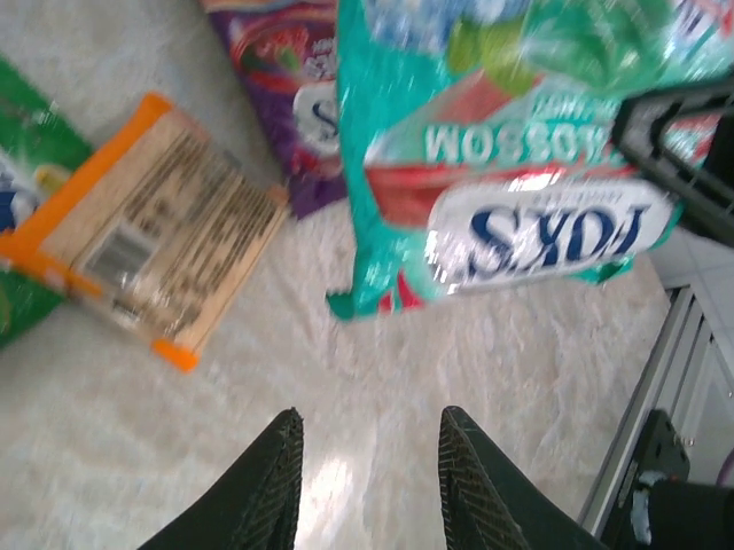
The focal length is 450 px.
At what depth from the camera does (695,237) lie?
0.525 metres

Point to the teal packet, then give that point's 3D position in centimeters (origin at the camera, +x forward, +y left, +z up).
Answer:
(505, 172), at (12.3, -3.8, 2.9)

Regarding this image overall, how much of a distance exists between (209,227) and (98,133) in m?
0.059

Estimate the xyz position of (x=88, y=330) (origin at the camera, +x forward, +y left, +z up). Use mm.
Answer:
(165, 103, -20)

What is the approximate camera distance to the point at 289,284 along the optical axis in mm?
220

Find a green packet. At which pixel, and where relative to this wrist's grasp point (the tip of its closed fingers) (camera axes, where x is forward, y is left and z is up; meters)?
(44, 135), offset (0.066, 0.119, 0.084)

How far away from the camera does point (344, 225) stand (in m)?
0.249

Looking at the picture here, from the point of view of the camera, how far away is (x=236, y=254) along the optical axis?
194 millimetres

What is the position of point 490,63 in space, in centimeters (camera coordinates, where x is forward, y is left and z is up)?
(11.9, -3.3, 5.7)

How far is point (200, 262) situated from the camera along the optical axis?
0.180 metres

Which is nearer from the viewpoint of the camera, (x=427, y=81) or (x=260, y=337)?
(x=427, y=81)

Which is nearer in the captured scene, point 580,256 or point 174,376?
point 580,256

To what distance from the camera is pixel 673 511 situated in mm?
326

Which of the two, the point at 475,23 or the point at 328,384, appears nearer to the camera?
the point at 475,23

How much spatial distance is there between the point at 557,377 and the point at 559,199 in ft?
0.817

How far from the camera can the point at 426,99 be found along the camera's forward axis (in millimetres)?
118

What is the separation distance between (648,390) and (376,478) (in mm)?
328

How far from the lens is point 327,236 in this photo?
0.240m

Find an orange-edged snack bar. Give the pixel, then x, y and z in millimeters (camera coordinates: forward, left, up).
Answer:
[148, 228], at (170, 82, 18)

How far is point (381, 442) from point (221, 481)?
0.584 feet

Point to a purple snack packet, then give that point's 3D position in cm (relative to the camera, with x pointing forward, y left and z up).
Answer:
[287, 80], at (21.7, 3.8, 9.5)
